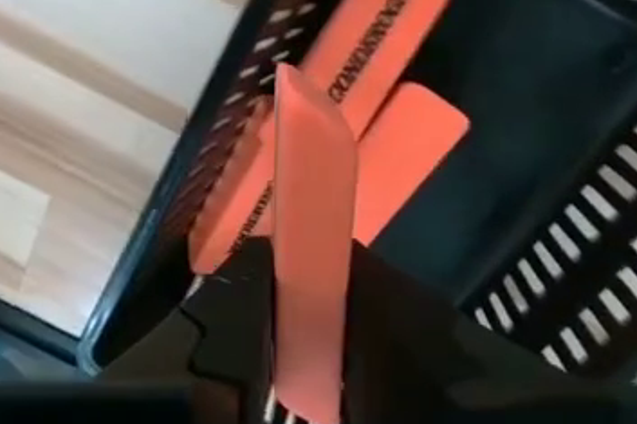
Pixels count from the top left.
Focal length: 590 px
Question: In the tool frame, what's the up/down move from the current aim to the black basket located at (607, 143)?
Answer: About 0.2 inches up.

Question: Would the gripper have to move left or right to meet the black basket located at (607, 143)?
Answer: That's right.

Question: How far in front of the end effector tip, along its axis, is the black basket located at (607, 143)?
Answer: 2.0 inches more.

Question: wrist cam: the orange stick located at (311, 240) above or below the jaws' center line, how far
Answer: Just 0.6 inches up.

